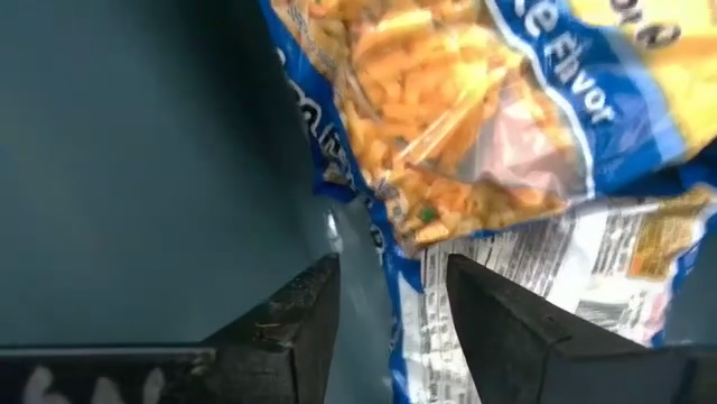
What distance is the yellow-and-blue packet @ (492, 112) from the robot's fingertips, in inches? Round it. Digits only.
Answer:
2
